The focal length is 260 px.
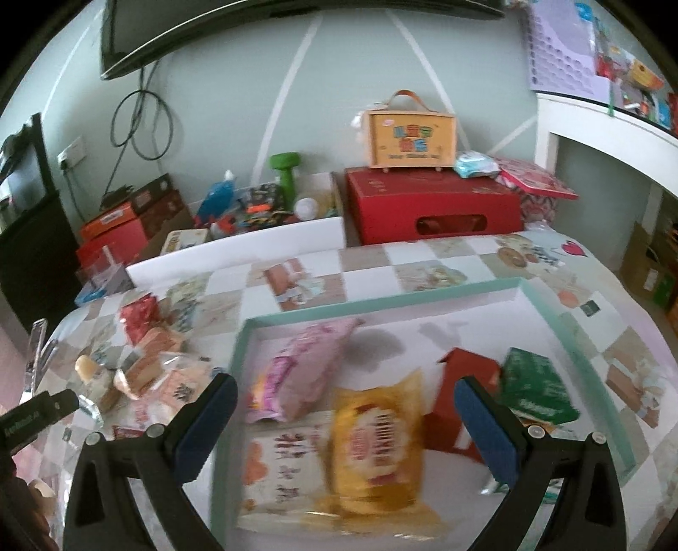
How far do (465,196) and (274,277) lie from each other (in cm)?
35.5

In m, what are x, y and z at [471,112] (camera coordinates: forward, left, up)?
(0.495, -0.340, 0.492)

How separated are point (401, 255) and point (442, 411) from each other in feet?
0.725

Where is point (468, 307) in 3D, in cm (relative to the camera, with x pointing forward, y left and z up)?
(24.4, -12.7, -0.8)

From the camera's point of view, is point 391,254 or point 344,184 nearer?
point 391,254

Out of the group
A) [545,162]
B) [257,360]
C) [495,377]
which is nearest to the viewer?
[495,377]

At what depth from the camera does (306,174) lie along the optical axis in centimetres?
59.7

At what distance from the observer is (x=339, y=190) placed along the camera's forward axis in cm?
59.6

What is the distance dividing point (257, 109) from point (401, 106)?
340 mm

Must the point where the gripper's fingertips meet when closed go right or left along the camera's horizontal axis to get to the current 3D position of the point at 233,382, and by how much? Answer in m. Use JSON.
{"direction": "left", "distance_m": 0.046}

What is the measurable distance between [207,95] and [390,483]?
75.4 centimetres

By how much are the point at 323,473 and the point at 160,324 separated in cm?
26.1

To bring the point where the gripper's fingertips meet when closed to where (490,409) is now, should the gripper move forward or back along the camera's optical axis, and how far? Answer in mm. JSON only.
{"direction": "back", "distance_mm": 55}

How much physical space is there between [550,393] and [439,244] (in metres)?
0.262

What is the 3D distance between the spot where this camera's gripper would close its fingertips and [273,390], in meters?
0.056

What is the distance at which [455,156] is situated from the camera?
49.1cm

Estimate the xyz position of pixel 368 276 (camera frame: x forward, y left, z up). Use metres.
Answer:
(0.304, -0.030, 0.026)

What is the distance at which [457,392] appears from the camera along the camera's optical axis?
9.9 cm

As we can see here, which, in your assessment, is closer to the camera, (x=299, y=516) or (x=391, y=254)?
(x=299, y=516)

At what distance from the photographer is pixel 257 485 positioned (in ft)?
0.420

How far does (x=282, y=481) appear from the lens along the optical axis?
12.9 centimetres

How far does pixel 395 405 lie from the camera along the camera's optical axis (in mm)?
136

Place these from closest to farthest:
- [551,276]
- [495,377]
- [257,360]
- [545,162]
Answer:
[495,377] → [257,360] → [551,276] → [545,162]

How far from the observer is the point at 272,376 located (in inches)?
6.38

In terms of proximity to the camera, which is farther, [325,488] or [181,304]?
[181,304]

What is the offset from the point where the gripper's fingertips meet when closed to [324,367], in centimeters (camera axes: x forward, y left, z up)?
(5.0, 1.4, -1.2)

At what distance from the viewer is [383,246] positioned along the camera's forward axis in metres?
0.349
